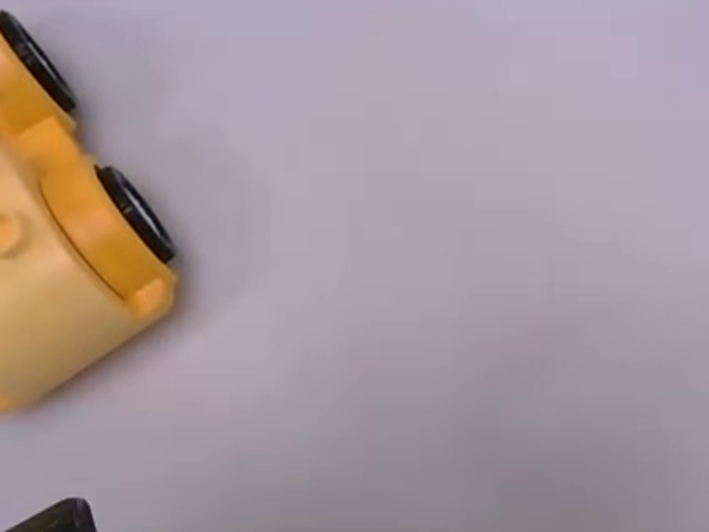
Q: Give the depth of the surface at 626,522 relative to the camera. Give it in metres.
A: 0.163 m
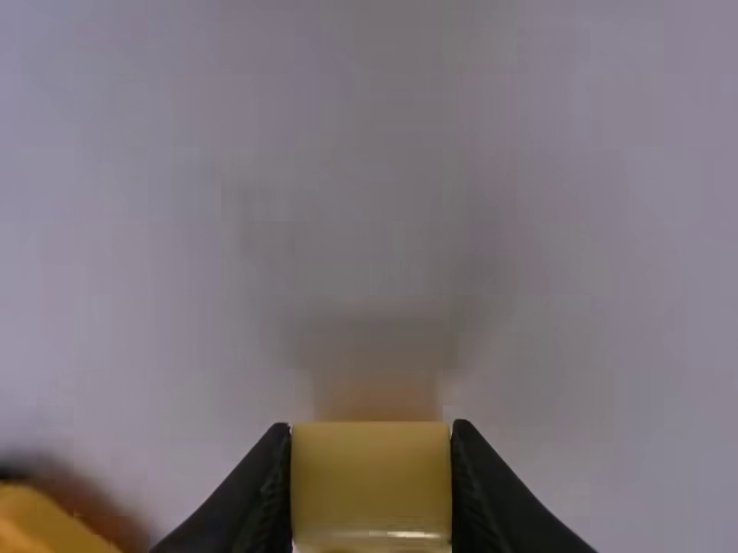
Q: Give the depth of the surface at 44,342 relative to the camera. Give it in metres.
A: 0.108 m
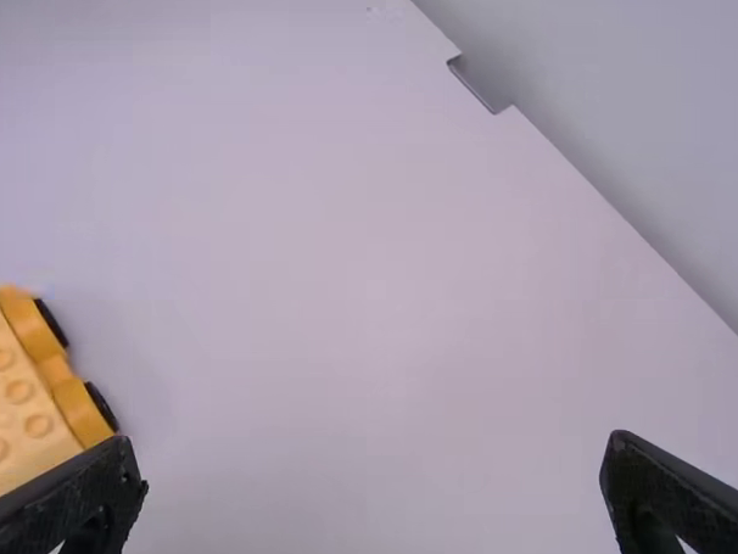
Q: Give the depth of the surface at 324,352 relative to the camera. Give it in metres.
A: 0.276 m
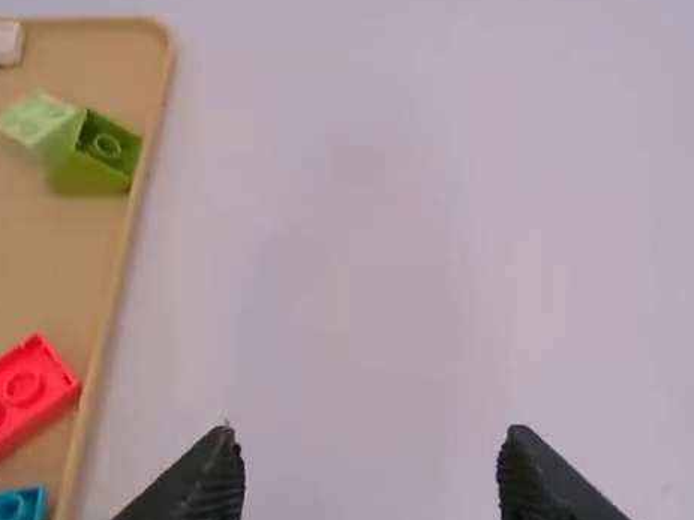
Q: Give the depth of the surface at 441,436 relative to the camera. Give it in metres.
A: 0.225 m
